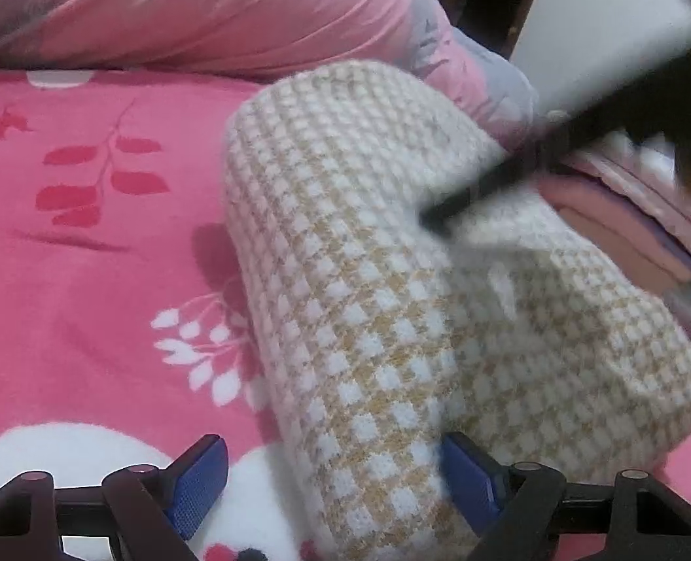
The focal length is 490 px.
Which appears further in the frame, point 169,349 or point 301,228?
point 169,349

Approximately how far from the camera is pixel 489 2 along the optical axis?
2278mm

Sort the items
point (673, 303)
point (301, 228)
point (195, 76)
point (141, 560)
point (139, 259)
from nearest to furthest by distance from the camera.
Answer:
1. point (141, 560)
2. point (301, 228)
3. point (139, 259)
4. point (673, 303)
5. point (195, 76)

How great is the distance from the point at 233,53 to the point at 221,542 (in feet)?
2.271

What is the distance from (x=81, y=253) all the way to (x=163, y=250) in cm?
5.2

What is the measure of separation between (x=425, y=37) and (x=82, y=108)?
2.143 ft

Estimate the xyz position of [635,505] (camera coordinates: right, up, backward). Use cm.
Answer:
(5.5, -4.0, -7.3)

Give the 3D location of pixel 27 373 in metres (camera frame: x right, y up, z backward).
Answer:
(-0.129, -0.035, -0.166)

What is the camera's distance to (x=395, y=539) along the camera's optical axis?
0.114m

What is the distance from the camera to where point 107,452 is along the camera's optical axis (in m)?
0.146

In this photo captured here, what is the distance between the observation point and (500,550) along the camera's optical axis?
6.5cm

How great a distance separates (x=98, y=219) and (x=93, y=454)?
0.193 meters

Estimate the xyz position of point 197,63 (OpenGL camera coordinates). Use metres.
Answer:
(-0.217, 0.330, -0.658)

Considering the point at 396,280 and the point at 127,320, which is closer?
the point at 396,280

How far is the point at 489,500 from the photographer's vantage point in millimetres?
94

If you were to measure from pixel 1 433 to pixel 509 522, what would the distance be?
16.6 cm

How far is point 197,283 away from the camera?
0.835 ft

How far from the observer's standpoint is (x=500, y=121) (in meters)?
1.038

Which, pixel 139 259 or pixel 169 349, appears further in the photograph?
pixel 139 259

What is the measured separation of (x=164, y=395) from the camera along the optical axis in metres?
0.179

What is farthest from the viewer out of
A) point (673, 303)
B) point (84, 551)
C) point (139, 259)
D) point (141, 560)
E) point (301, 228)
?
point (673, 303)

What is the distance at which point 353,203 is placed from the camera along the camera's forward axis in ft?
0.576

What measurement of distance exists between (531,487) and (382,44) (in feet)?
2.674
